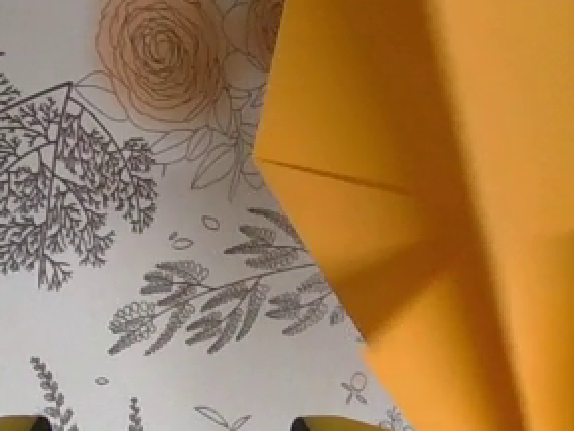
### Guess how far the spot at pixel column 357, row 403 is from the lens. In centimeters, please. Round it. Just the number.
24

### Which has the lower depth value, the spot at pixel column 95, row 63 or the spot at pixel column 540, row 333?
spot at pixel column 540, row 333

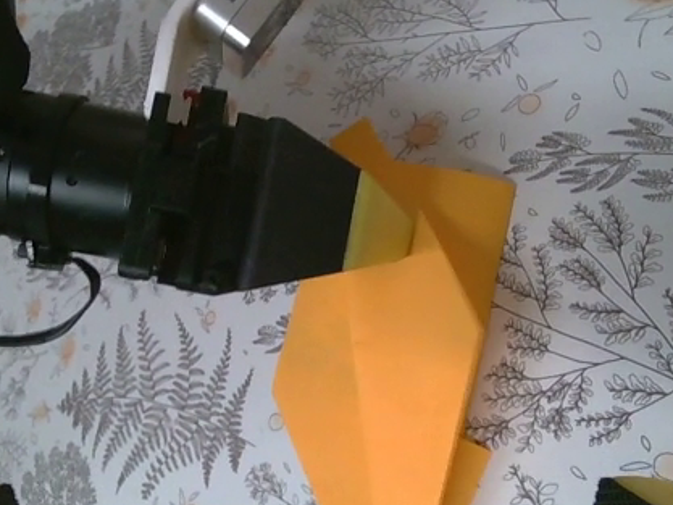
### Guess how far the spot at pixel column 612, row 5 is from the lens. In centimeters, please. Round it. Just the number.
26

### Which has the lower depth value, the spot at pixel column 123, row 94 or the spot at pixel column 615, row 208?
spot at pixel column 615, row 208

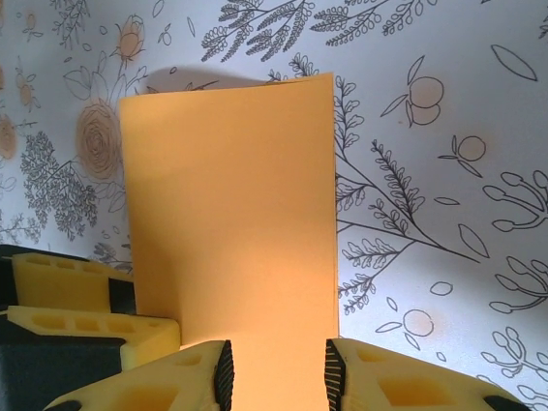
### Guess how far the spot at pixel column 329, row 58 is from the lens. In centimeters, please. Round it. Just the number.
12

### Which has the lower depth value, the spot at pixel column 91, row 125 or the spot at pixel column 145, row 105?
spot at pixel column 145, row 105

